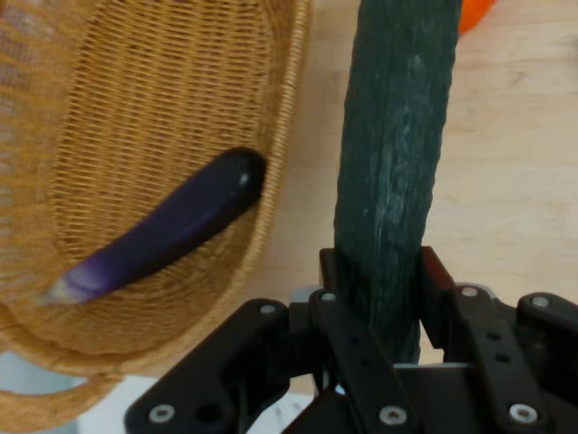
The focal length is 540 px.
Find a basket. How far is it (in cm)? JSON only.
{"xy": [135, 109], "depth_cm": 44.3}
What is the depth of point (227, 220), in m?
0.384
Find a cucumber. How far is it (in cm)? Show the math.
Location: (392, 171)
Edge pixels: (339, 170), (433, 181)
Span in the image = √((433 - 339)² + (181 - 170)²) = 95 px
Actual span ≈ 3.2 cm
Distance = focal length · actual span / span in the image = 540 · 3.2 / 95 = 18.2 cm
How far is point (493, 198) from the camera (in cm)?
37.0
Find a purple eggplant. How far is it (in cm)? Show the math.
Location: (168, 225)
Edge pixels: (79, 302), (264, 159)
Span in the image = √((264 - 79)² + (302 - 159)²) = 234 px
Actual span ≈ 18.2 cm
Distance = focal length · actual span / span in the image = 540 · 18.2 / 234 = 42.0 cm
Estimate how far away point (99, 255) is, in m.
0.406
